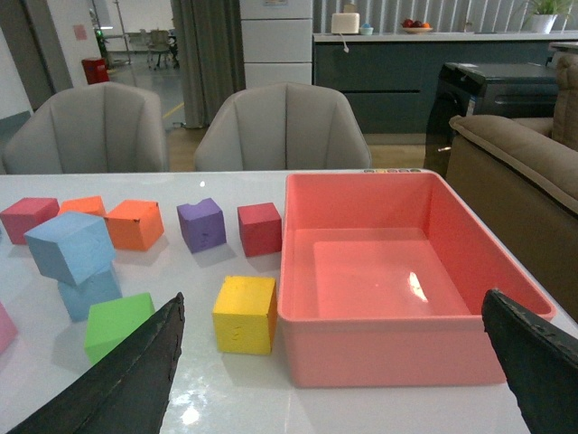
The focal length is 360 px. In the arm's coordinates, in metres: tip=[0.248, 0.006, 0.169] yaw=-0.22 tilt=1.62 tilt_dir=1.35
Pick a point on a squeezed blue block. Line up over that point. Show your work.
Squeezed blue block: at (70, 244)
Spot straight below the gripper: below the image
Error right in the image ~ -0.257 m
Error up in the image ~ 0.263 m
Image right, in the arm's axes = (cos(yaw), sin(yaw)) = (cos(-0.22), sin(-0.22)) = (0.976, -0.218)
Image up, in the arm's axes = (-sin(yaw), cos(yaw)) = (0.218, 0.976)
Move = error right * image right + error up * image up = -0.257 * (0.976, -0.218) + 0.263 * (0.218, 0.976) = (-0.193, 0.313) m
Target = tip + move = (0.248, 0.006) + (-0.193, 0.313) = (0.055, 0.319) m
Distance to move = sqrt((-0.193)**2 + 0.313**2) = 0.368 m
Lined up before the move (within 0.02 m)? 0.368 >= 0.02, so no
